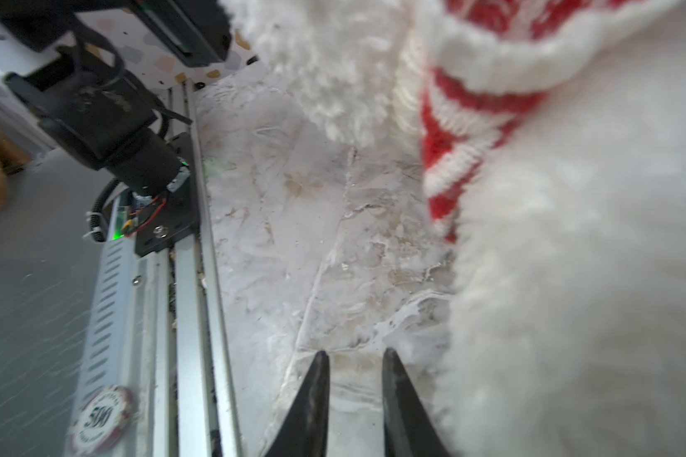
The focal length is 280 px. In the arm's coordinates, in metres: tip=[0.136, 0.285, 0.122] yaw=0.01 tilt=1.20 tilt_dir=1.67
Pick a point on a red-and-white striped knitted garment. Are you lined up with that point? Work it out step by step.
Red-and-white striped knitted garment: at (460, 140)
Where the gripper would land if lowered vertically: (394, 411)
Offset right in the image ≈ 0.042 m
Offset up in the image ≈ 0.040 m
Image right, in the arm's axes = (cos(yaw), sin(yaw)) = (cos(0.01), sin(0.01)) = (1.000, 0.010)
Image up, in the arm's axes = (-sin(yaw), cos(yaw)) = (-0.010, 1.000)
Move = offset right × image right + offset up × image up = 0.042 × (1.000, 0.010) + 0.040 × (-0.010, 1.000) = (0.042, 0.040) m
New position = tip + move = (0.136, 0.285) + (0.042, 0.040) = (0.178, 0.325) m
Distance to move = √(0.042² + 0.040²) = 0.058 m
Lined up (within 0.02 m)? 0.058 ≥ 0.02, so no
